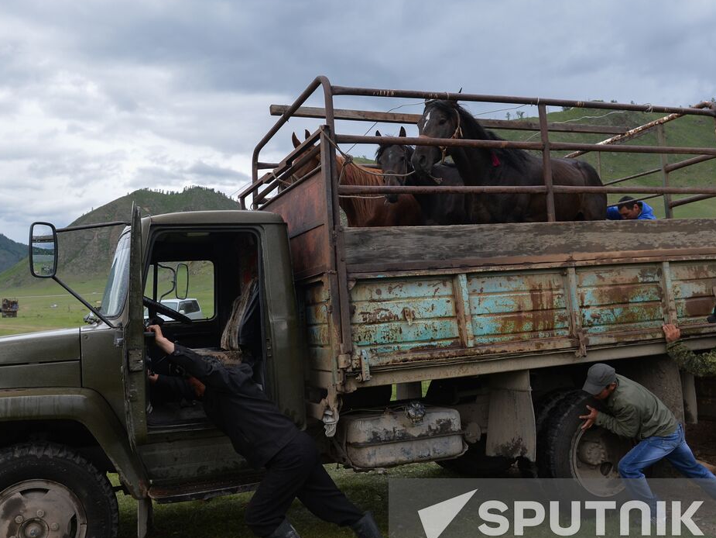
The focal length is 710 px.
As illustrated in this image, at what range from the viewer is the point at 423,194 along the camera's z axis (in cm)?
636

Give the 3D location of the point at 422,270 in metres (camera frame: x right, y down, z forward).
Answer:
(0.44, 0.01, 4.85)

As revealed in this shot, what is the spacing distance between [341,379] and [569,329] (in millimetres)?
1865

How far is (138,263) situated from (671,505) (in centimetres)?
448

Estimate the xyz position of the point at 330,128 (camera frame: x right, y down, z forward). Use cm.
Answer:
(-19, -96, 484)

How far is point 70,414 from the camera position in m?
4.23

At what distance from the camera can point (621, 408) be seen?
530cm

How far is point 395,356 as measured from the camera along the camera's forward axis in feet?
15.5

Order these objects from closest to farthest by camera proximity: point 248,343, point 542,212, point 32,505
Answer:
point 32,505 < point 248,343 < point 542,212

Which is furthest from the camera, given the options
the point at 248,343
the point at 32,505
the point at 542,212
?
the point at 542,212

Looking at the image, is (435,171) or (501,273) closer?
(501,273)

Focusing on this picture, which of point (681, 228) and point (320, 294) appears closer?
point (320, 294)

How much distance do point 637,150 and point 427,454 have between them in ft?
10.2

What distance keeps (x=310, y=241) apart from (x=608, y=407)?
2.59m

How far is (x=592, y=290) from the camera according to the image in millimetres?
5454

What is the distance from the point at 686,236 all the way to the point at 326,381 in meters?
3.37

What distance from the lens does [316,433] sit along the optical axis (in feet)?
17.2

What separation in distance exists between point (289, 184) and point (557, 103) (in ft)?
7.60

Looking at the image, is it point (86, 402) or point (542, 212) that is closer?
point (86, 402)

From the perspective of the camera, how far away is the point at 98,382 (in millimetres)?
4403

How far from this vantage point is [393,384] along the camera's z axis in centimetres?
487

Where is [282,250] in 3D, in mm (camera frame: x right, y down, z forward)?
(-532, -133, 4937)

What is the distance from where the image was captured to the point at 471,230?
511 cm
